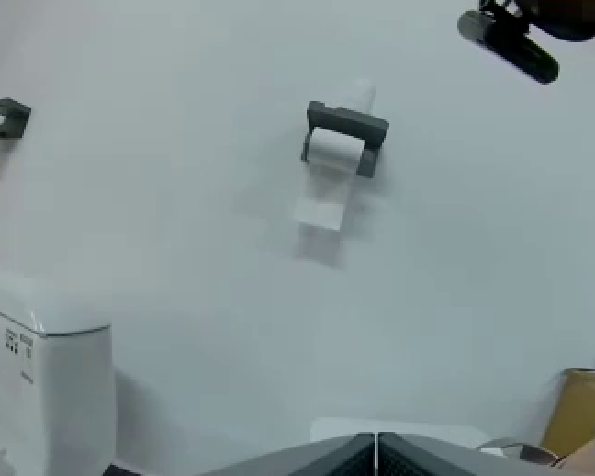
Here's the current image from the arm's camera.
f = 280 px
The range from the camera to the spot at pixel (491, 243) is 58.6 cm.
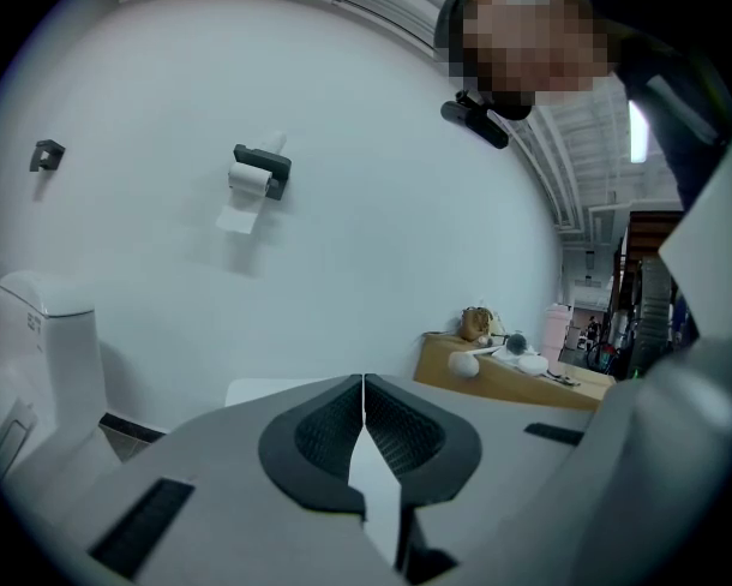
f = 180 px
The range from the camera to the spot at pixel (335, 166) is 56.2 cm.
